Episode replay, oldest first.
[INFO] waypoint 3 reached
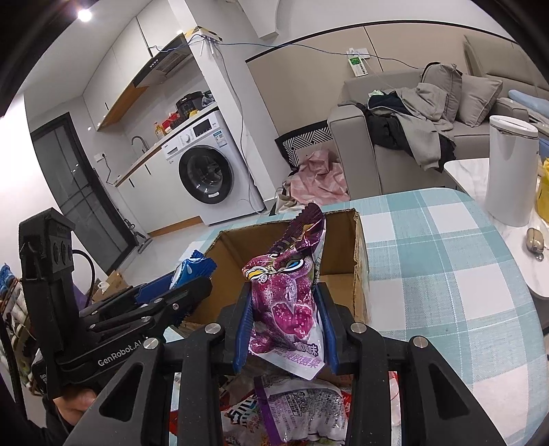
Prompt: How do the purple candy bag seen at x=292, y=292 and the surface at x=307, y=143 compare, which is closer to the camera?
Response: The purple candy bag seen at x=292, y=292

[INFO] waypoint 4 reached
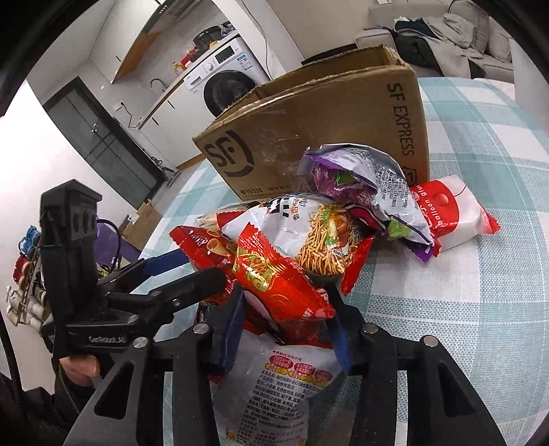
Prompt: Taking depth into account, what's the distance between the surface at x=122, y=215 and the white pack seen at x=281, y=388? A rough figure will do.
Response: 1.9 m

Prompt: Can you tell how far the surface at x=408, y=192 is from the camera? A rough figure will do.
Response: 0.1 m

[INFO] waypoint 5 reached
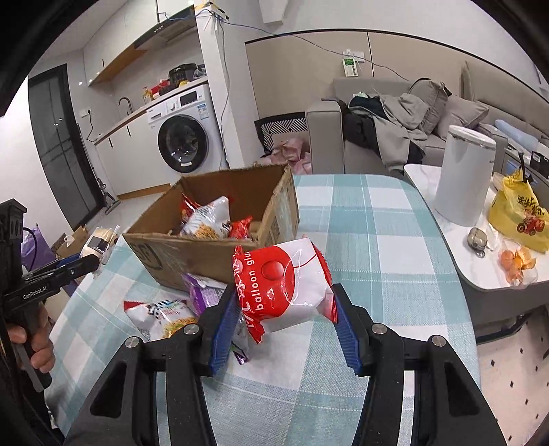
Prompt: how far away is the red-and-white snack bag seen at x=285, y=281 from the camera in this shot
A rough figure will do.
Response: 0.1 m

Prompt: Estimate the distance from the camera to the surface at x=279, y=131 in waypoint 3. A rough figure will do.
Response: 1.7 m

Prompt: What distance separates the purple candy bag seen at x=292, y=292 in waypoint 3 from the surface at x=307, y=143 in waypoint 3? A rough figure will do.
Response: 1.8 m

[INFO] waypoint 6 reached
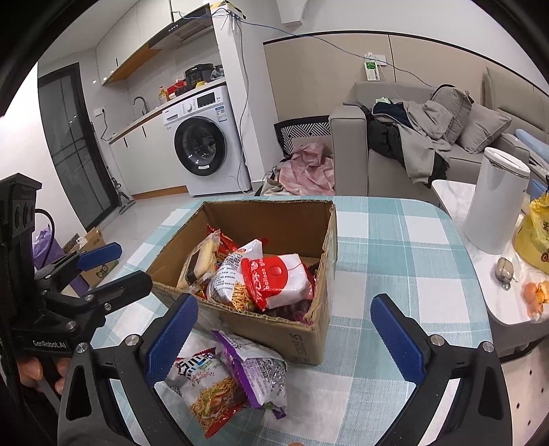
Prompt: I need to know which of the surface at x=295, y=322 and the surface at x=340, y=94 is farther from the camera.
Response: The surface at x=340, y=94

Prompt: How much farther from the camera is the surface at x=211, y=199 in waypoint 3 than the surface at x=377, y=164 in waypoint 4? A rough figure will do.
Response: 1.5 m

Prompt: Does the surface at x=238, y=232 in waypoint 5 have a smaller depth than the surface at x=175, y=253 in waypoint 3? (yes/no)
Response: Yes

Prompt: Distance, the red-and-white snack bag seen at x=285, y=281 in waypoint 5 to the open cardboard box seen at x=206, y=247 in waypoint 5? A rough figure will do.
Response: 0.1 m

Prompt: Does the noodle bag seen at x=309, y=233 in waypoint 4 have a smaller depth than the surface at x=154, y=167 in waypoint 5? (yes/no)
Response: Yes

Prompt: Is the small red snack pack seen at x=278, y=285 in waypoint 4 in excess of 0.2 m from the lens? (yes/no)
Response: No

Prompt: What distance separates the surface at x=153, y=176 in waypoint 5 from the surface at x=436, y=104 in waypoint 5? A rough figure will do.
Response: 2.5 m

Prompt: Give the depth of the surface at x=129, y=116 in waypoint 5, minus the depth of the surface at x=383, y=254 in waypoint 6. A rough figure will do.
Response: 1.0 m

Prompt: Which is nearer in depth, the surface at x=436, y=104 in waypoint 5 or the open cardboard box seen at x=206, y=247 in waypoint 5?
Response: The open cardboard box seen at x=206, y=247 in waypoint 5

